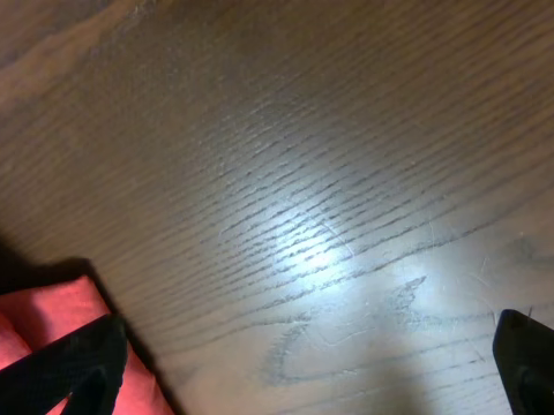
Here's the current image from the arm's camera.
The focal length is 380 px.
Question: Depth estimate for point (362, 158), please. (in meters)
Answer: 0.180 m

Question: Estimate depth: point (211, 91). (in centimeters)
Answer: 17.6 cm

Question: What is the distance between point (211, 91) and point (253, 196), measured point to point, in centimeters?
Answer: 5.5 cm

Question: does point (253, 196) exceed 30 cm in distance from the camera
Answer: no

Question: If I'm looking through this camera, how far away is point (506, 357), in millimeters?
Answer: 85 mm

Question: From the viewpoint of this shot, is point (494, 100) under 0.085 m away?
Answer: no

